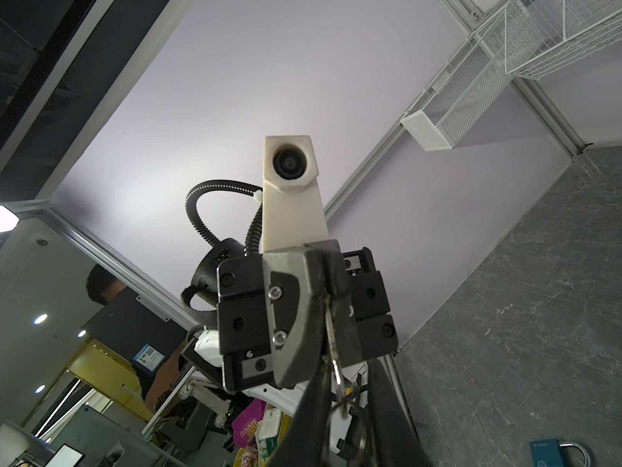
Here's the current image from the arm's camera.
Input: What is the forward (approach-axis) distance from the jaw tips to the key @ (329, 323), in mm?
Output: Roughly 7 mm.
